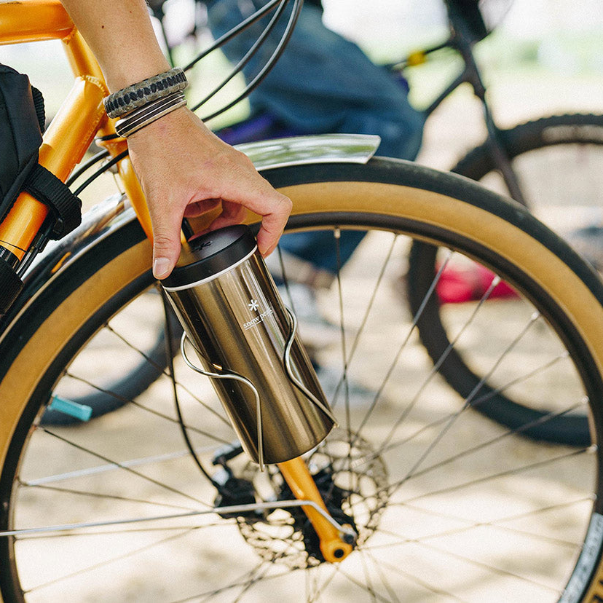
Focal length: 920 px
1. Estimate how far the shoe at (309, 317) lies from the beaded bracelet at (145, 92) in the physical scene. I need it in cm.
117.7 centimetres
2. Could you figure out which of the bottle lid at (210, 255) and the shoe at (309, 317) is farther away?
The shoe
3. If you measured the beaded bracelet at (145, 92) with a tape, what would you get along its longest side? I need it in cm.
6.6 centimetres
